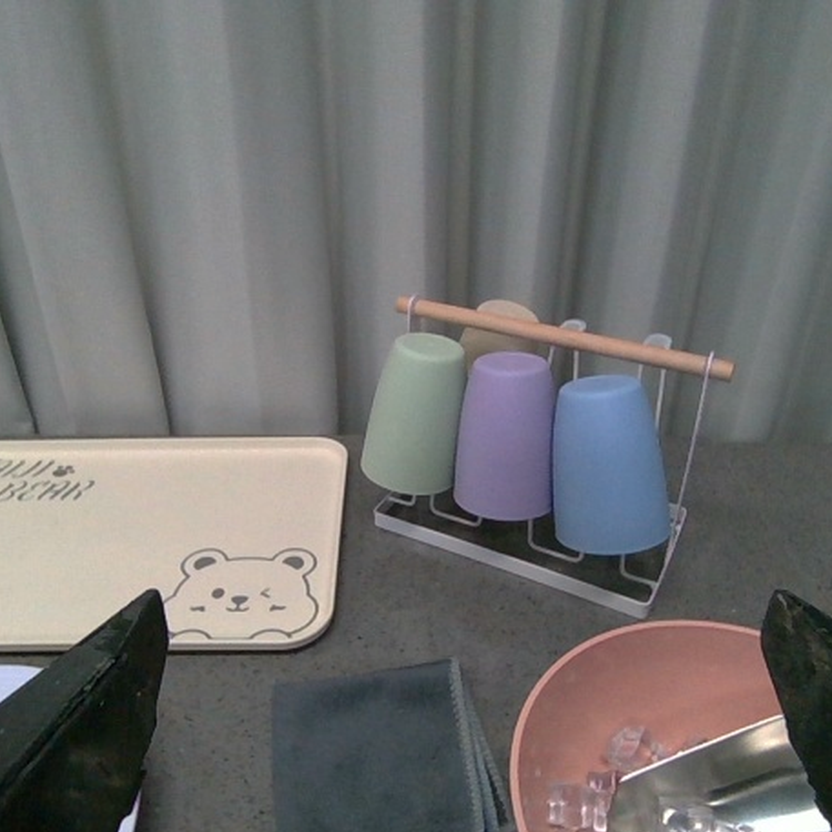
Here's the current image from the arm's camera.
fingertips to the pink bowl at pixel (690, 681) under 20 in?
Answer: Yes
